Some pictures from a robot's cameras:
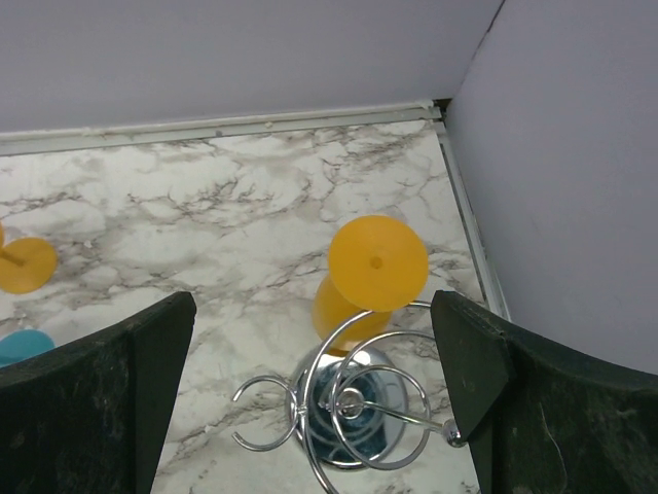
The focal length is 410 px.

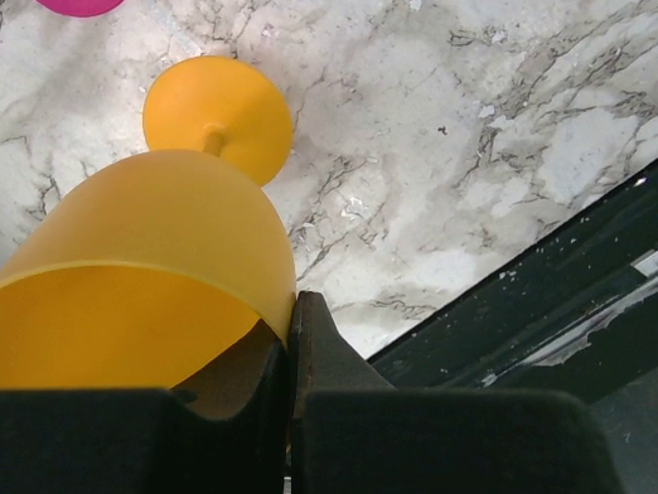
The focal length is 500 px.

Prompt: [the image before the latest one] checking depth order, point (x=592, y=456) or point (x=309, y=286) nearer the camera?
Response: point (x=592, y=456)

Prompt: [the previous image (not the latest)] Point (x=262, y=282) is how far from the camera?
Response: roughly 52.8 centimeters

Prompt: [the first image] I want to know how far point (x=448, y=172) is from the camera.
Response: roughly 62.2 centimeters

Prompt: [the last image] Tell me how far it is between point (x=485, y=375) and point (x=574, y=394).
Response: roughly 6.4 centimeters

